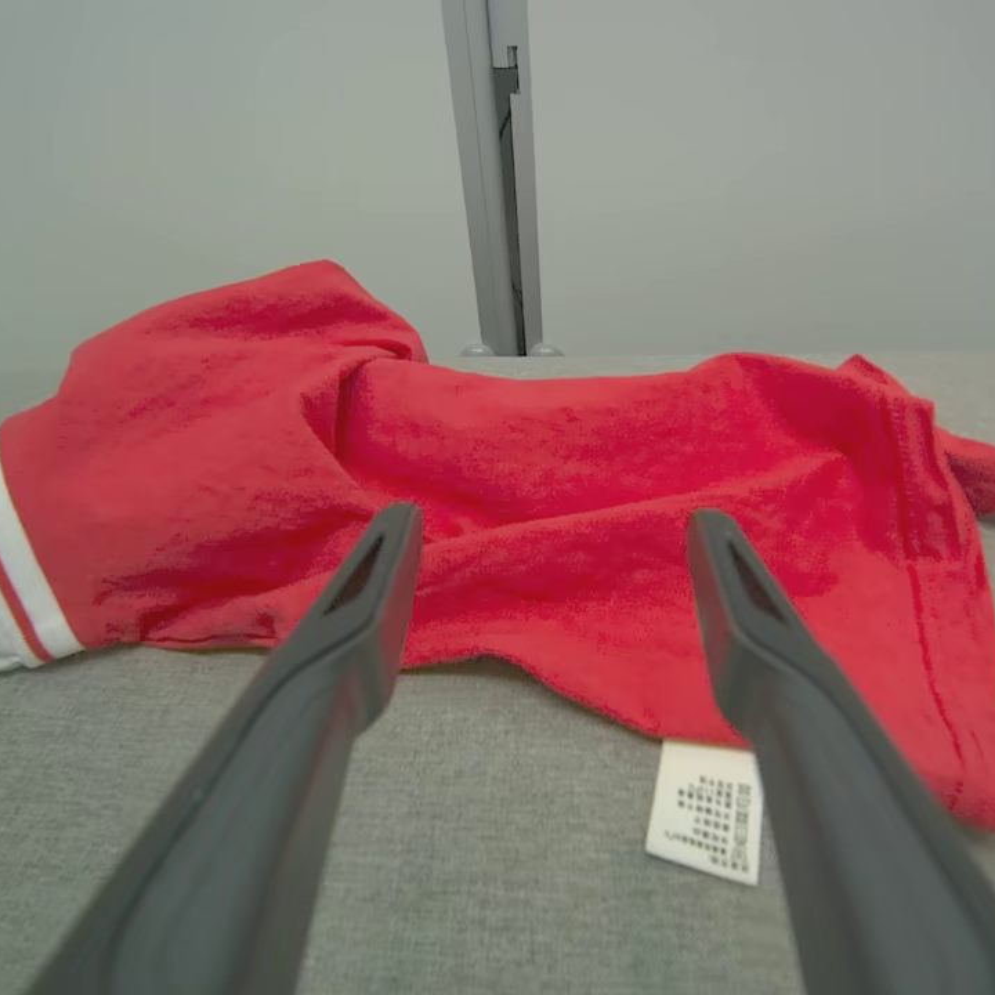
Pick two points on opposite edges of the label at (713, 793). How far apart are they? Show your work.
Real span ≈ 2.9 cm
Opposite edges: (700, 871), (722, 747)
Span in pixels = √((722 - 700)² + (871 - 747)²) = 126 px
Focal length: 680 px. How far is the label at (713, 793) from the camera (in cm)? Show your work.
Distance from the camera = focal length · real span / span in pixels = 680 · 2.9 / 126 = 15.7 cm
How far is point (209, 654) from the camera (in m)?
0.199
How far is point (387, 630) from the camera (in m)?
0.085
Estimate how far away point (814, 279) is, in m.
0.623
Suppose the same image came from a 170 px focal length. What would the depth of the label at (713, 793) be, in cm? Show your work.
Distance from the camera = focal length · real span / span in pixels = 170 · 2.9 / 126 = 3.9 cm
